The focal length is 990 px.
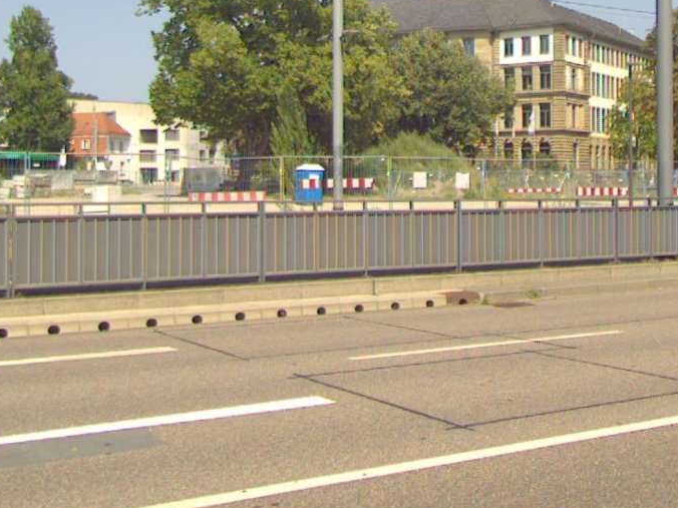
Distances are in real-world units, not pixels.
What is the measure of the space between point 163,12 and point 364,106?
52.4 feet

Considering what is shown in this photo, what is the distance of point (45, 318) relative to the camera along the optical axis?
9.94 meters

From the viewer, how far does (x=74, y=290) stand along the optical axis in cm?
1063

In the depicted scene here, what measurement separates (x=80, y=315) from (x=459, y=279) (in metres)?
5.12

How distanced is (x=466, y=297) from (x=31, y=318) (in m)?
5.27

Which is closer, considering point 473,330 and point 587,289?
point 473,330

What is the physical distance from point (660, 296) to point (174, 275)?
230 inches

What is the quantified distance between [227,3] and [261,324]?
60.6 m

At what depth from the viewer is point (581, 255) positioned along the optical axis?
14627 millimetres

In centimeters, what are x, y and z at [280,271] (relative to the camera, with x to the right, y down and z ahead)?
(-72, 19, 1227)

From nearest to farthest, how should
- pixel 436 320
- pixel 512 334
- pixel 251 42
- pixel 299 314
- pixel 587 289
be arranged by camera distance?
pixel 512 334 → pixel 436 320 → pixel 299 314 → pixel 587 289 → pixel 251 42

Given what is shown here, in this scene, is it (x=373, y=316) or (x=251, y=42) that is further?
(x=251, y=42)

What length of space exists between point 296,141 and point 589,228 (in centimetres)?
4211

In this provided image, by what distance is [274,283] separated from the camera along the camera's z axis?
38.3 feet

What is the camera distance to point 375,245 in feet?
41.2

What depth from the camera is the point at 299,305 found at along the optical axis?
446 inches

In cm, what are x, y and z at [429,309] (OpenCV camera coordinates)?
(102, 59, 1114)

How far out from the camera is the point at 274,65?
6720cm

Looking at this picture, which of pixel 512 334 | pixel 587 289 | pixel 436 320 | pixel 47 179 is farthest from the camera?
pixel 47 179

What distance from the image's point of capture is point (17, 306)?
10.3 metres

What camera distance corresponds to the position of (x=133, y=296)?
10.9 metres

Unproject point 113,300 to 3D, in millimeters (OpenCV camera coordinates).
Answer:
(-2421, 459, 10809)

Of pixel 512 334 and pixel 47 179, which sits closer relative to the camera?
pixel 512 334
